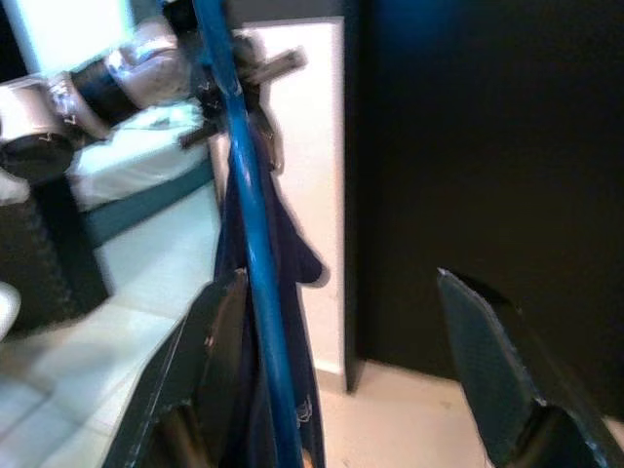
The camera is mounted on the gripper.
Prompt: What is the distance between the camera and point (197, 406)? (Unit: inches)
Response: Approximately 2.6 inches.

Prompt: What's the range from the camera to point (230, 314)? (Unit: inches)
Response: That's 3.4 inches.

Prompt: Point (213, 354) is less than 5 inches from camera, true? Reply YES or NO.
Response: YES

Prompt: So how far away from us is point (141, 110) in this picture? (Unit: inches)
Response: Point (141, 110) sits about 13.3 inches away.

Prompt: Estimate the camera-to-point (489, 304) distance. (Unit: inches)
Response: That's 3.3 inches.

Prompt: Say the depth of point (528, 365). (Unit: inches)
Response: Around 2.7 inches.

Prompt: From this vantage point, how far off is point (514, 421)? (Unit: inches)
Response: Somewhere near 2.8 inches.

